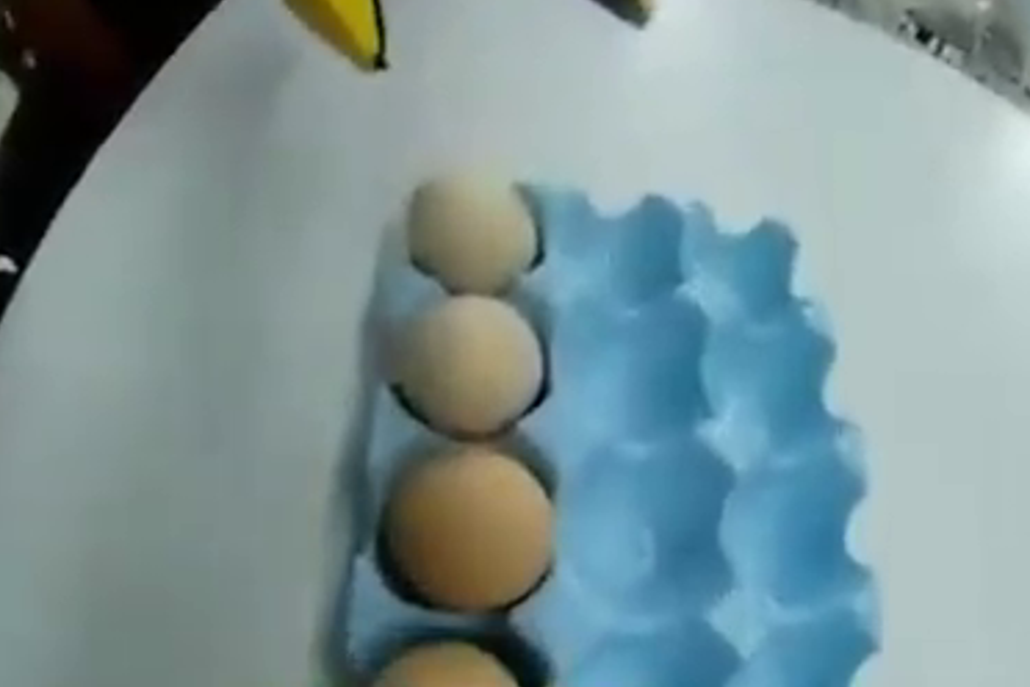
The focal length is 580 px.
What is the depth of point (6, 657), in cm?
15.5
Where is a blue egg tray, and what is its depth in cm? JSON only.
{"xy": [701, 602], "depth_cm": 12.9}
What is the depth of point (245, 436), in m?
0.186
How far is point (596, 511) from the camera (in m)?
0.142
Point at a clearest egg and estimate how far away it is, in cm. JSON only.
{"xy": [469, 361], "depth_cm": 14.0}
